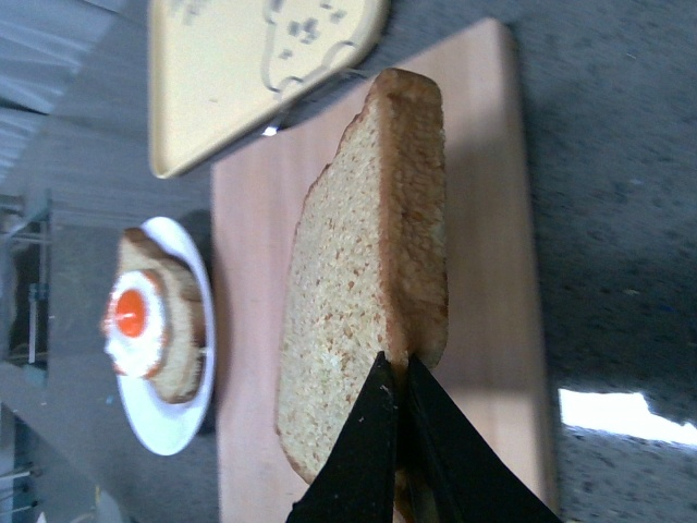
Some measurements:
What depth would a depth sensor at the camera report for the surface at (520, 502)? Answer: Its depth is about 59 mm.
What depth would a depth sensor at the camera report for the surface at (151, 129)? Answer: Its depth is about 432 mm.
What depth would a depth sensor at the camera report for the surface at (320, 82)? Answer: Its depth is about 265 mm.
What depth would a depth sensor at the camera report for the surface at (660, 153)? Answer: Its depth is about 147 mm.
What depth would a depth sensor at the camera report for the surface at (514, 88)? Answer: Its depth is about 175 mm.
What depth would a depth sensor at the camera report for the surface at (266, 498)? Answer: Its depth is about 281 mm.
